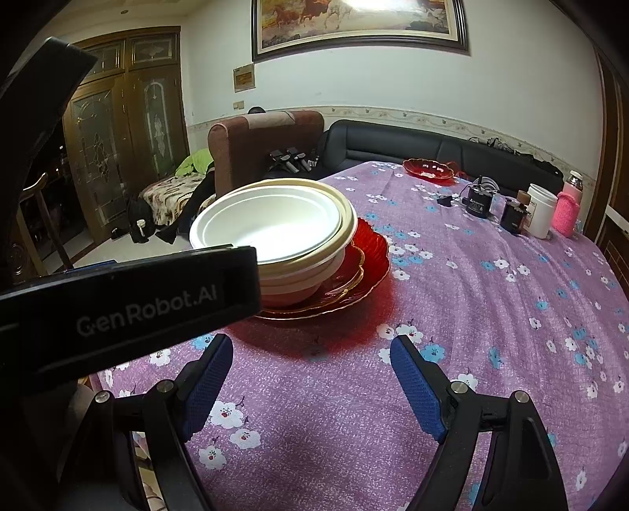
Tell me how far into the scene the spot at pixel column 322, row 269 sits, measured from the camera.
17.8 centimeters
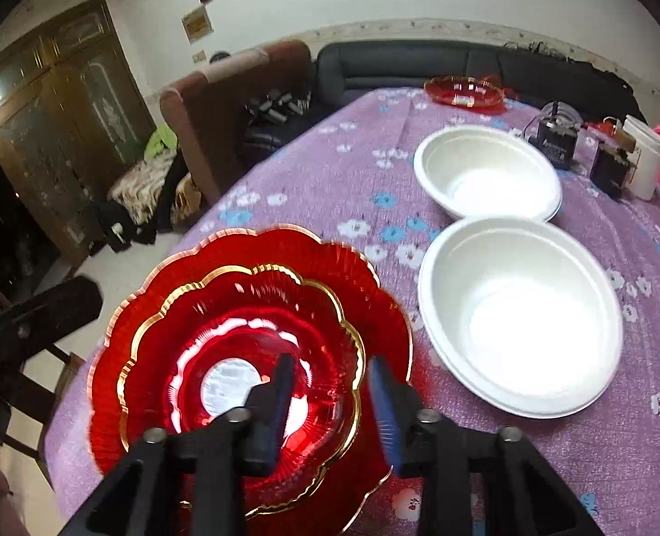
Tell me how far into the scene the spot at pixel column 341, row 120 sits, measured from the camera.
42.5 centimeters
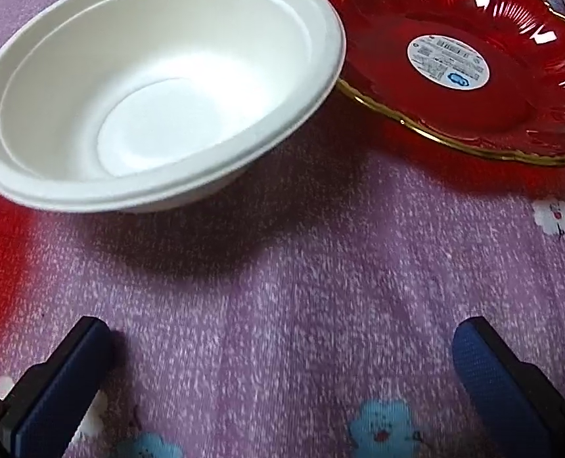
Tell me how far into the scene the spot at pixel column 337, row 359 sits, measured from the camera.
10.9 centimeters
